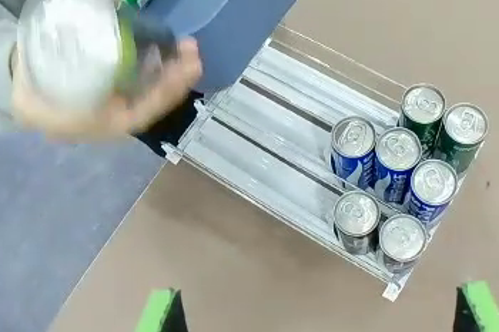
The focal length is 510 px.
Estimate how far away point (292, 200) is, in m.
0.688
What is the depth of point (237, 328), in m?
0.629
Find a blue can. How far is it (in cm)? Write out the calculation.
Location: (352, 133)
Edge pixels: (331, 153), (374, 153)
Span in pixels = 374 - 331 = 43 px
Physical span: about 4.7 cm
Depth = focal length * physical span / span in pixels = 510 * 4.7 / 43 = 55.7 cm
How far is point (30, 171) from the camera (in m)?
1.715
